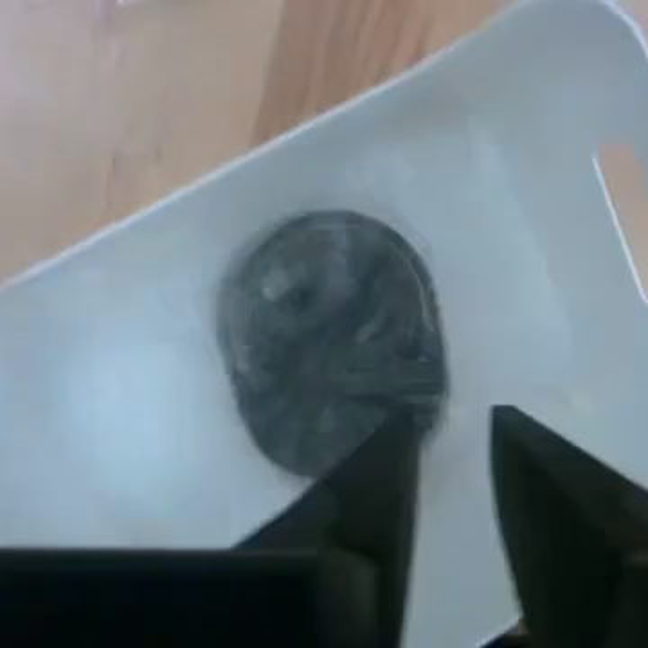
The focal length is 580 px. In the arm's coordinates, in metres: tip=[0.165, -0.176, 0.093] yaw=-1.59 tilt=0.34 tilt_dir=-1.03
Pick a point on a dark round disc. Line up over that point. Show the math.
Dark round disc: pixel (332, 342)
Going straight down, the gripper lands at: (349, 332)
Error right in the picture ≈ -0.006 m
Error up in the picture ≈ -0.004 m
Picture right, in the arm's axes = (cos(yaw), sin(yaw)) = (cos(-1.59), sin(-1.59)) = (-0.019, -1.000)
Picture up, in the arm's axes = (-sin(yaw), cos(yaw)) = (1.000, -0.019)
Move = error right · picture right + error up · picture up = -0.006 · (-0.019, -1.000) + (-0.004) · (1.000, -0.019) = (-0.004, 0.006) m
Target = tip + move = (0.165, -0.176) + (-0.004, 0.006) = (0.161, -0.170) m
Distance to move = √((-0.004)² + 0.006²) = 0.007 m
Lined up already (within 0.02 m)? 0.007 < 0.02, so yes
